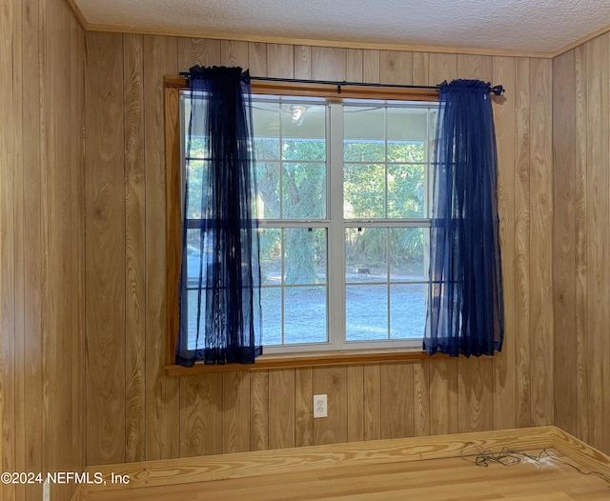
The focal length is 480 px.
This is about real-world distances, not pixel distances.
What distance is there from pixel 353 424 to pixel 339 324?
0.61 m

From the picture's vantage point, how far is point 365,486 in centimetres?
259

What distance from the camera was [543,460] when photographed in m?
2.89

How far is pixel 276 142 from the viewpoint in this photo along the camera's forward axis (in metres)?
2.81

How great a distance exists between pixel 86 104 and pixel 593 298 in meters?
3.09

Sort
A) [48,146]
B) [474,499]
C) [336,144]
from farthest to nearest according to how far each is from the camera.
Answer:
[336,144] > [474,499] > [48,146]

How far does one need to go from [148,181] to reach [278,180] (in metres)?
0.74

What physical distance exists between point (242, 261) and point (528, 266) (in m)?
1.85

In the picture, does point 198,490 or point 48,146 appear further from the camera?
point 198,490

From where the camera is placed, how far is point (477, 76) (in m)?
2.99

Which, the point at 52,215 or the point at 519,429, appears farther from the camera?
the point at 519,429

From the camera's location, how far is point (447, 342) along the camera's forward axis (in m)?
2.83

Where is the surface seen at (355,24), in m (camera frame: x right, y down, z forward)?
(0.27, -1.23, 2.60)

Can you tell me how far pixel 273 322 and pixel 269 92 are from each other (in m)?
1.34

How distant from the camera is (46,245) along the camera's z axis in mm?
1957

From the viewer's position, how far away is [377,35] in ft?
8.99

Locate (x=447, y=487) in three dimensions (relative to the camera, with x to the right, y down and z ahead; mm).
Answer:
(770, 1279, 2574)

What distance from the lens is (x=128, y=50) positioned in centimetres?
264

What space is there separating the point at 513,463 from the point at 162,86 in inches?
118

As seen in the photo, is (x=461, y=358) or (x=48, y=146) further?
(x=461, y=358)

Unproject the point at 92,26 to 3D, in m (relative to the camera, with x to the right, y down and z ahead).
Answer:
(-1.15, -1.21, 2.58)

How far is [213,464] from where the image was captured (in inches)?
107

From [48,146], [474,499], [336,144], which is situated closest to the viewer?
[48,146]
